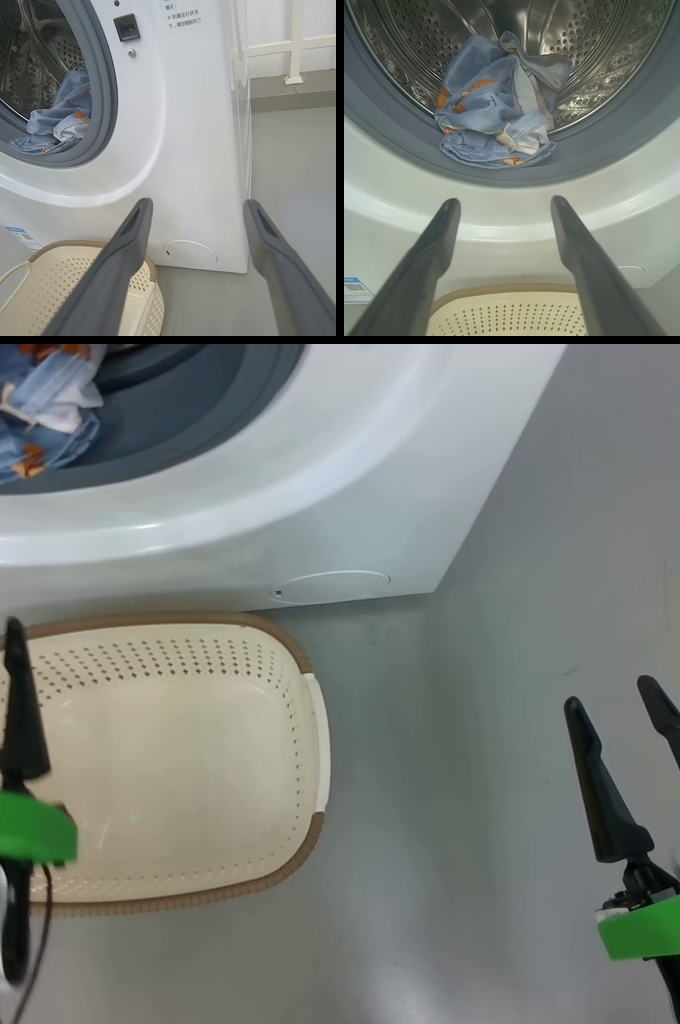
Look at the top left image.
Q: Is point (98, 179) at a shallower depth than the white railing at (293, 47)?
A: yes
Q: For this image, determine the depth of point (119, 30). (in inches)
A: 8.8 in
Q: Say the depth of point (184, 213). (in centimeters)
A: 35.1 cm
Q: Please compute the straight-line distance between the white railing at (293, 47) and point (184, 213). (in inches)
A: 31.9 in
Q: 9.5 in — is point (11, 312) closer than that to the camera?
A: no
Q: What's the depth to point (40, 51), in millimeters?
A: 600 mm
